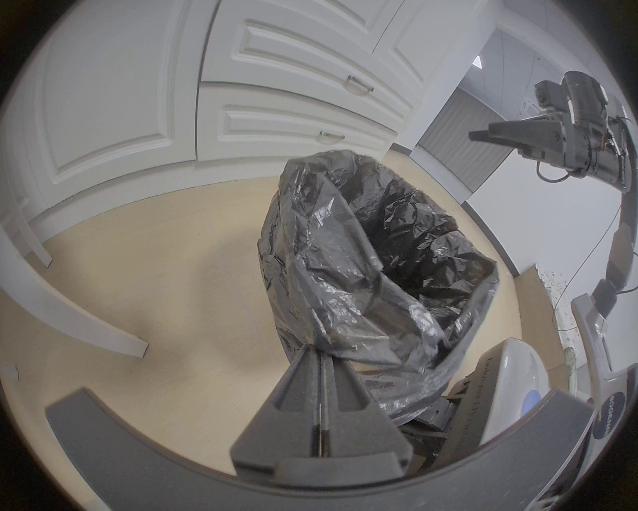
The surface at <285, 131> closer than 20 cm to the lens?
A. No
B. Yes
A

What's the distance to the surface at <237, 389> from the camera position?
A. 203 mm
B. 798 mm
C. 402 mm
A

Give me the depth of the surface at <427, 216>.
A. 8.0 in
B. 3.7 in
A

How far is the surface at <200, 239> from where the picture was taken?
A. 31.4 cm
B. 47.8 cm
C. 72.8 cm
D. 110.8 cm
A

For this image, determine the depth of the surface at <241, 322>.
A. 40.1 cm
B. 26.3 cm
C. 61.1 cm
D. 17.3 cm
B

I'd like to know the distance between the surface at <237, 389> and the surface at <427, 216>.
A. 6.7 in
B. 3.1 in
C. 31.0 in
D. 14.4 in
D

